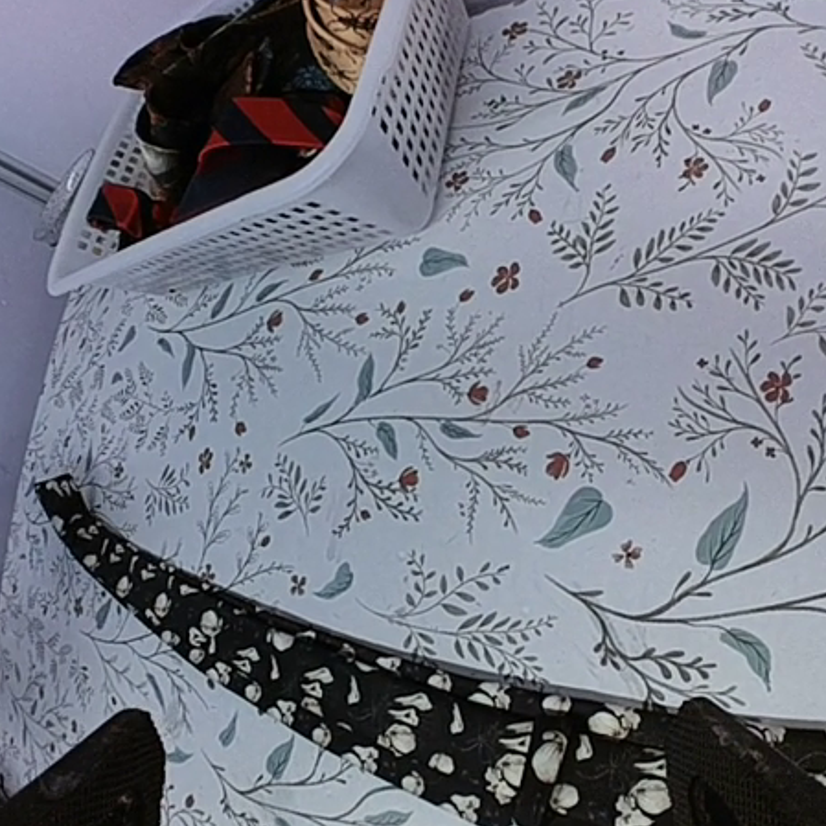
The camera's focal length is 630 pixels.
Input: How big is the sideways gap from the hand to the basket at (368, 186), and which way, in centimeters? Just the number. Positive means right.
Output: -1.8
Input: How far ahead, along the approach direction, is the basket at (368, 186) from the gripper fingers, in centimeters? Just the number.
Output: 24.4
